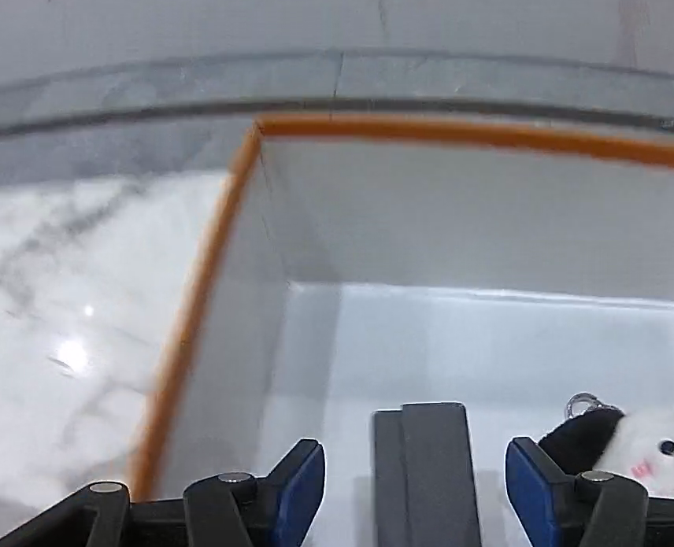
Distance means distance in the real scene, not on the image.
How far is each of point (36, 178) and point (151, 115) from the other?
0.282 metres

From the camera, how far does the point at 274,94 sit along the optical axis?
1209mm

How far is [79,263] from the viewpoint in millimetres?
371

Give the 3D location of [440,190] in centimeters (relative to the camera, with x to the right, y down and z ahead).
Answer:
(4.7, -3.9, 26.9)

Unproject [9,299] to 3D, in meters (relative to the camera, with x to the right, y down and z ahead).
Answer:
(-0.224, 0.014, 0.357)

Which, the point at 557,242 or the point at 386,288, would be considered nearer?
the point at 557,242

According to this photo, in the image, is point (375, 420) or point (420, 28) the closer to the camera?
point (375, 420)

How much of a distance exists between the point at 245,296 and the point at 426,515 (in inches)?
4.80

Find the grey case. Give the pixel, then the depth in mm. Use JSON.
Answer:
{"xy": [428, 504], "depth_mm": 178}

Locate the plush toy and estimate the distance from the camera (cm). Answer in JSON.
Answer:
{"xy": [668, 449], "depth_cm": 18.9}

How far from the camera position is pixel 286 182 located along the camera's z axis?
10.85 inches

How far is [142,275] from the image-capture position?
0.359 meters

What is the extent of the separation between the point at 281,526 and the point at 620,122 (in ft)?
4.007

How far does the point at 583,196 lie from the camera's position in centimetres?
25.7

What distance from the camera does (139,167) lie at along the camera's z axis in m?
1.089

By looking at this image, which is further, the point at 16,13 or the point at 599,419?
the point at 16,13

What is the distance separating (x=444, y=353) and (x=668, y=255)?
5.21 inches

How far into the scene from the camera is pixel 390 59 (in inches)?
50.38

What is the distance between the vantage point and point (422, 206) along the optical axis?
27.8 centimetres
